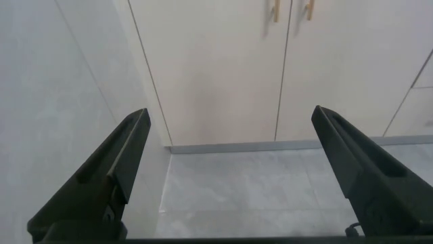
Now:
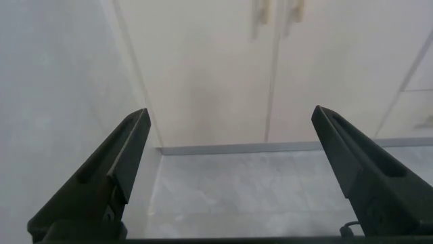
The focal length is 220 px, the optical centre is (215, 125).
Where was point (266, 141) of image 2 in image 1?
[275, 139]
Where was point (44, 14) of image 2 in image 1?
[63, 15]
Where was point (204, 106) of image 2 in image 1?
[214, 104]
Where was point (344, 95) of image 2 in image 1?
[353, 93]
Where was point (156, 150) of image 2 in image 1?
[165, 148]
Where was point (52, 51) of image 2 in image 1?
[70, 51]
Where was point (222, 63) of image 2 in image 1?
[232, 62]
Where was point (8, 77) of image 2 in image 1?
[32, 76]
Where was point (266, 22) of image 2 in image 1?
[277, 21]
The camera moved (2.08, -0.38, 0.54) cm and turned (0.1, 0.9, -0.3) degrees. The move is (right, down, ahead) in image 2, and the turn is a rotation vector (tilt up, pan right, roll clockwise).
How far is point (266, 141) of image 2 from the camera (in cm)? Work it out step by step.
In image 1: (275, 139)
Lens distortion: small
With the camera's turn undone = (275, 139) rotated by (-0.1, -0.9, 0.3) degrees = (271, 140)
Shift in x = 271 − 266 = 5 px, too small to triangulate
Depth ≈ 83.1 cm
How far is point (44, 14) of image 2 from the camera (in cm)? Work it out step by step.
In image 1: (63, 15)
Lens distortion: small
With the camera's turn undone = (63, 15) rotated by (-0.1, -0.9, 0.3) degrees = (59, 13)
Shift in x = 59 − 44 = 15 px
Pixels from centre = 59 − 215 = -156 px
Depth = (focal length × move right − pixels from centre × move ahead) ÷ shift = (220 × 2.08 − (-156) × 0.54) ÷ 15 = (457.6 − (-84.24)) ÷ 15 = 541.84 ÷ 15 = 36.1 cm
